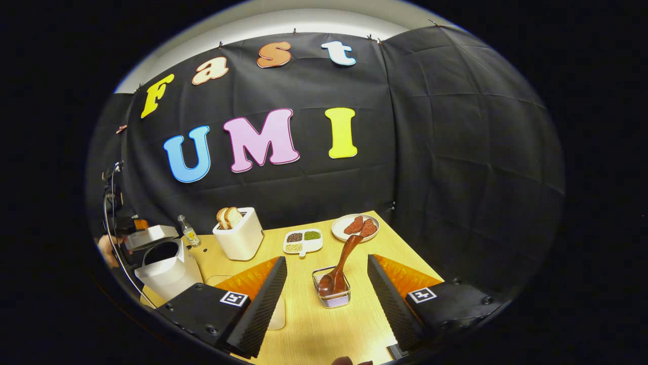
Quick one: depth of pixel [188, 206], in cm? 69.3
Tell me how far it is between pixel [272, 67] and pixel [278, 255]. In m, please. 1.053
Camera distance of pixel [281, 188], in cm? 82.2
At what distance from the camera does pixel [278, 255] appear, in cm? 55.5
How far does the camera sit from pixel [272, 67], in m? 0.628
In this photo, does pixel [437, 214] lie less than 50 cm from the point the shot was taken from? no
